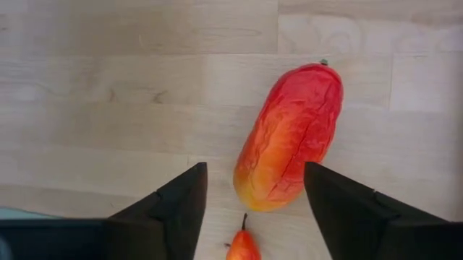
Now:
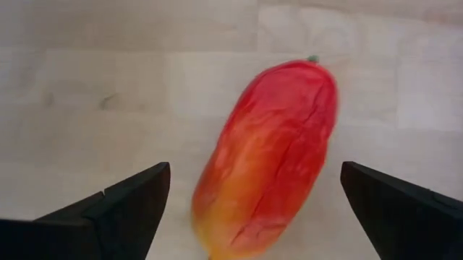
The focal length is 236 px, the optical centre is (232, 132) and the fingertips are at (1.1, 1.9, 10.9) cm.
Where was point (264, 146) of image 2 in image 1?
[290, 127]
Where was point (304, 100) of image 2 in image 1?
[318, 94]
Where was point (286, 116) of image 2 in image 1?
[305, 106]
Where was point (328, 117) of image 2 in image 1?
[335, 106]
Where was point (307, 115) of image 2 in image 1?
[320, 104]
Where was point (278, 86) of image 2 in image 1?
[298, 84]
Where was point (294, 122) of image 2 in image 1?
[311, 110]
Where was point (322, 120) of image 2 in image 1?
[331, 108]
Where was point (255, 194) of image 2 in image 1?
[284, 161]
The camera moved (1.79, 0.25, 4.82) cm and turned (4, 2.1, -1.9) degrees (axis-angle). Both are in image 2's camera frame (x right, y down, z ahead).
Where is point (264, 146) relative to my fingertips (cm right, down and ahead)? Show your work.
Match in image 1: (290, 127)
Lens distortion: small
Corrected for the turn = (290, 127) rotated by (-4, -2.1, 1.9) degrees = (281, 145)
Shift in x = 281 − 264 = 17 px
Pixels from centre = 281 − 232 = 49 px
Depth = (focal length × move right − pixels from centre × move ahead) / shift = (236 × 1.79 − 49 × 4.82) / 17 = (422.44 − 236.18) / 17 = 186.26 / 17 = 11.0 cm
Right of the camera = (x − centre x) × depth / focal length = (264 − 232) × 11.0 / 236 = 1.5 cm
Down from the camera = (y − centre y) × depth / focal length = (146 − 132) × 11.0 / 236 = 0.7 cm
Offset = (right, down, depth) − fingertips = (1.5, 0.7, 11.0) − (1.1, 1.9, 10.9) = (0.4, -1.2, 0.1) cm
Between the fingers? maybe
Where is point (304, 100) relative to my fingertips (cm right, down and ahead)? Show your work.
Match in image 1: (318, 94)
Lens distortion: small
Corrected for the turn = (318, 94) rotated by (-4, -2.1, 1.9) degrees = (309, 114)
Shift in y = 114 − 100 = 14 px
Pixels from centre = 114 − 132 = -18 px
Depth = (focal length × move down − pixels from centre × move ahead) / shift = (236 × 0.25 − (-18) × 4.82) / 14 = (59 − (-86.76)) / 14 = 145.76 / 14 = 10.4 cm
Right of the camera = (x − centre x) × depth / focal length = (304 − 232) × 10.4 / 236 = 3.2 cm
Down from the camera = (y − centre y) × depth / focal length = (100 − 132) × 10.4 / 236 = -1.4 cm
Offset = (right, down, depth) − fingertips = (3.2, -1.4, 10.4) − (1.1, 1.9, 10.9) = (2.1, -3.3, -0.5) cm
Between the fingers? no
